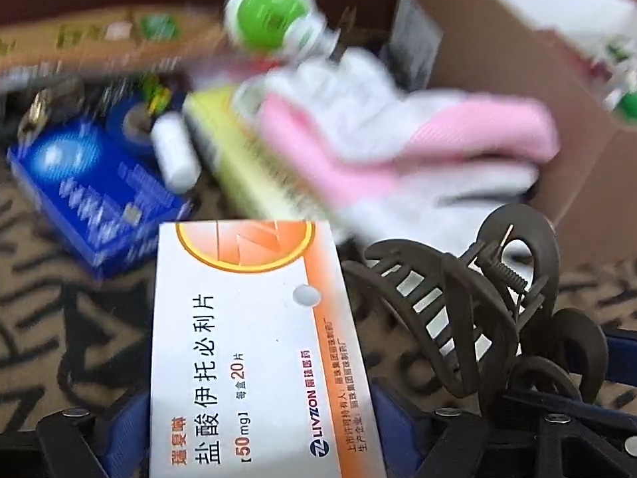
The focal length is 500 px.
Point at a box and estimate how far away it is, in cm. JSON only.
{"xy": [264, 421], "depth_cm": 13.4}
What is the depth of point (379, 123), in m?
0.229
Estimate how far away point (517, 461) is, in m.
0.082
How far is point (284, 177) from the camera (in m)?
0.256
